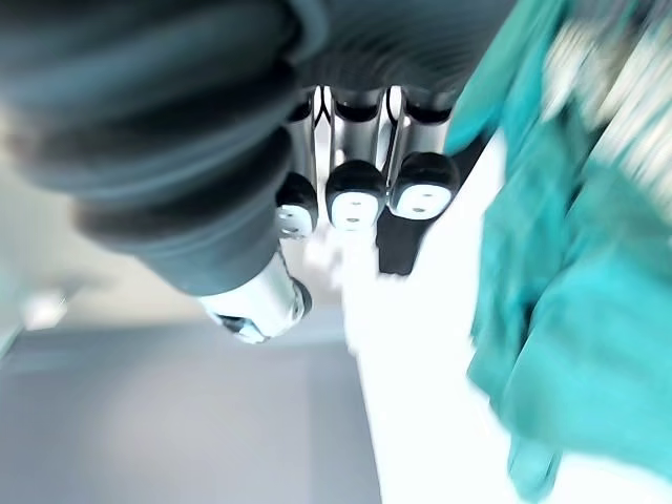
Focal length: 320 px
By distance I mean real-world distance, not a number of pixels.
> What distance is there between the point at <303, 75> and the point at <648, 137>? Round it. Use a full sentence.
The distance from the point at <303, 75> to the point at <648, 137> is 20 centimetres.
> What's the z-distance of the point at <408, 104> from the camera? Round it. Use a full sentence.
The estimated depth of the point at <408, 104> from the camera is 10 centimetres.
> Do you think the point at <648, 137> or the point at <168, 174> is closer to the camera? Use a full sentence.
Weighing the point at <648, 137> against the point at <168, 174> for camera distance, the nearer is the point at <168, 174>.
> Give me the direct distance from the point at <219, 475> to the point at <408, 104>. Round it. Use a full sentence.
The direct distance between the point at <219, 475> and the point at <408, 104> works out to 93 centimetres.
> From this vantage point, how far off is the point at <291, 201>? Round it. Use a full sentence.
Measured from the camera, the point at <291, 201> is 11 centimetres away.
